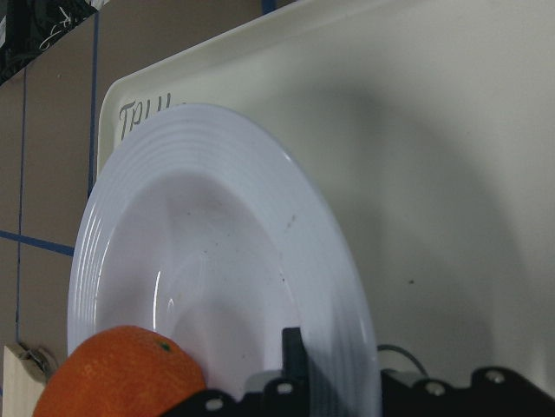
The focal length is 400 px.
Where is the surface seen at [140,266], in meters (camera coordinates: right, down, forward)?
(-0.081, 0.034, 0.235)

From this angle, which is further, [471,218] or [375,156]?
[375,156]

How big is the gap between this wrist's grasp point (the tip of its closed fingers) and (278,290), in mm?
28

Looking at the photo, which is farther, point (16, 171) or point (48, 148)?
point (16, 171)

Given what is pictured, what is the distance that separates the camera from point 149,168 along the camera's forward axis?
0.191 metres

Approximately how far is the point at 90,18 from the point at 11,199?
1.065ft

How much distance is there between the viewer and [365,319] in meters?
0.118

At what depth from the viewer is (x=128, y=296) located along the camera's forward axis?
241 millimetres

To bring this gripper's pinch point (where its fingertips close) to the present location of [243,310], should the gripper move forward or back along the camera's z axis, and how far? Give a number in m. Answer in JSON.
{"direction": "forward", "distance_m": 0.030}

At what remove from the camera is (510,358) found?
0.138 m

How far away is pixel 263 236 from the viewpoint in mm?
165

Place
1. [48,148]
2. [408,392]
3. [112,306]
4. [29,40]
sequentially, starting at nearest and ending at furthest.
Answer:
[408,392], [112,306], [48,148], [29,40]

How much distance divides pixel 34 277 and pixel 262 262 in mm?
448

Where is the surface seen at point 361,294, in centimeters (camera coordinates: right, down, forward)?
(2.4, 2.6, 12.0)

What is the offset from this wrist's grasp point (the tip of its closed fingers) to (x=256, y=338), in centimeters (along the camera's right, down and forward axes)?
(-2.2, 0.2, 2.5)

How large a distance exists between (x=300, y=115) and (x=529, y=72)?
0.332ft

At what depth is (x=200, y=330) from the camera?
0.212 meters

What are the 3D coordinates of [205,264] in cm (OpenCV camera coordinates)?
(-3.8, 2.9, 20.7)

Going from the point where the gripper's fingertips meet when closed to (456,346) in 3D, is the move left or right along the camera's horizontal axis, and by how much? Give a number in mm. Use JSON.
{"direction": "right", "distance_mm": 54}

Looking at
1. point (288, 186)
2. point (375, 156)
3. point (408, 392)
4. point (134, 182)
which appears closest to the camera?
point (408, 392)

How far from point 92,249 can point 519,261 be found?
21.8cm

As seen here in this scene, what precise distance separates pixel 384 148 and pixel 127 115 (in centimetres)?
23.9

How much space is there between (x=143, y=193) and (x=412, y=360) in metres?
0.144

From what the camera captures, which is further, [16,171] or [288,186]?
[16,171]

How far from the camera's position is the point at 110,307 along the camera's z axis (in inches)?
9.52

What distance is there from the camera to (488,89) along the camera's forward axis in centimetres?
14.6

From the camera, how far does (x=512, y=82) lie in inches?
5.55
